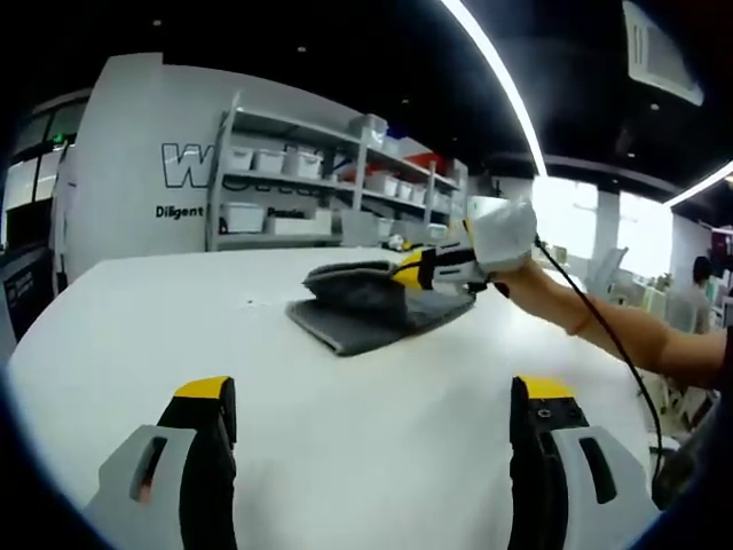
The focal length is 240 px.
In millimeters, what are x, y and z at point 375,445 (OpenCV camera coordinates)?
(3, 123, 145)

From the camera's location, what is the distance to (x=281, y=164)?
2.05 meters

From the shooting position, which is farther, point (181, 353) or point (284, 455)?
point (181, 353)

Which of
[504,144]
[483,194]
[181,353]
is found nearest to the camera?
[181,353]

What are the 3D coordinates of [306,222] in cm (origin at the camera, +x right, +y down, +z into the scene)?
(-68.8, -54.8, 247.5)

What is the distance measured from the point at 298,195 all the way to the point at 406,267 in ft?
9.10

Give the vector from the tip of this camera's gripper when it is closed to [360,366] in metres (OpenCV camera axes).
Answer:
(-0.010, 0.048, 0.127)

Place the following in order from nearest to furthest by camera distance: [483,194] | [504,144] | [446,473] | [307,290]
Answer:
1. [446,473]
2. [307,290]
3. [483,194]
4. [504,144]

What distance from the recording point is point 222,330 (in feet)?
0.90

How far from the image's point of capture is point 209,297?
1.230 ft

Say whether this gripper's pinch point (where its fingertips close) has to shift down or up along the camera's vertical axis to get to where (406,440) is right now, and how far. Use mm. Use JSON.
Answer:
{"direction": "down", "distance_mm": 73}

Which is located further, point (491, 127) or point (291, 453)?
point (491, 127)

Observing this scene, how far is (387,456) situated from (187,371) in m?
0.20

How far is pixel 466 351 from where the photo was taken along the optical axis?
0.30 meters

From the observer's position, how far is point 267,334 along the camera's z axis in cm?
29.1

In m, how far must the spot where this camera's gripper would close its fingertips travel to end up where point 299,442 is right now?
0.09

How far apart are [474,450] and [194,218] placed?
2.67 metres

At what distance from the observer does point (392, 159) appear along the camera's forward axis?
9.858 ft

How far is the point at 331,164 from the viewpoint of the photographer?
297.3 cm

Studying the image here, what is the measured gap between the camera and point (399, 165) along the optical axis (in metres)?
3.28

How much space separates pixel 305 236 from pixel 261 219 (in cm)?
48.3

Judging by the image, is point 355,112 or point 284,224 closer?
point 284,224

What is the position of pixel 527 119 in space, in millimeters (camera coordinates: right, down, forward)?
(2059, -2043, 2222)

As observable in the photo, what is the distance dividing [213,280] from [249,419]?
439mm

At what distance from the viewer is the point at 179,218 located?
1796 millimetres

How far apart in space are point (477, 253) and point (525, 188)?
20.076 ft

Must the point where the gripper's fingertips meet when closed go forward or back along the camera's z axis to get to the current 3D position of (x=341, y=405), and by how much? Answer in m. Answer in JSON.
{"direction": "forward", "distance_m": 0.062}
